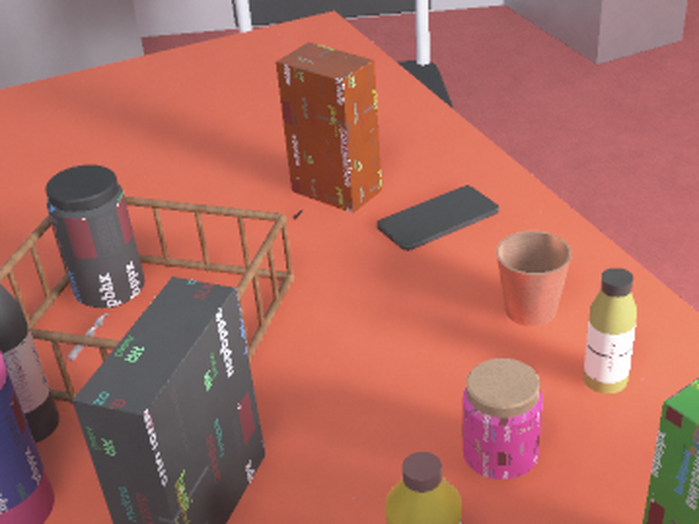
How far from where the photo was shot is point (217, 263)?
1.232 meters

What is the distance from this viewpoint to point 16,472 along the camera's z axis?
89.7 centimetres

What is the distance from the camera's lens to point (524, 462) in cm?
93.0

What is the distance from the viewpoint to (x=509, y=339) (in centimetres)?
110.3

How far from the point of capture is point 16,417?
88.7 cm

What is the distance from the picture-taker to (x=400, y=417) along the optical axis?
1019 mm

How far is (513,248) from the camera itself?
1128mm

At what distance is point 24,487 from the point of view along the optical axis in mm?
910

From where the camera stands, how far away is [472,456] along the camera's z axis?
3.082 feet
